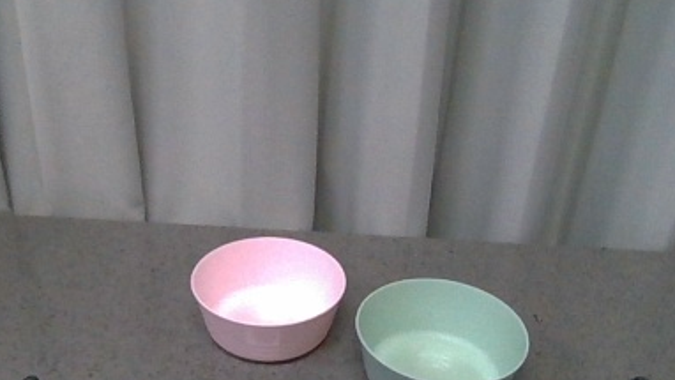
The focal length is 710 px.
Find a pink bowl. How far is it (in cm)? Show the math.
Pixel: (267, 292)
Edge pixels: (197, 299), (340, 299)
Size in the image = 340 - 197 = 143 px
Actual size ≈ 11.2 cm
Depth = focal length · actual size / size in the image = 710 · 11.2 / 143 = 55.6 cm
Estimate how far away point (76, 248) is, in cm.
67.3
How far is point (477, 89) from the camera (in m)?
0.65
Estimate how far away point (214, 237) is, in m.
0.69
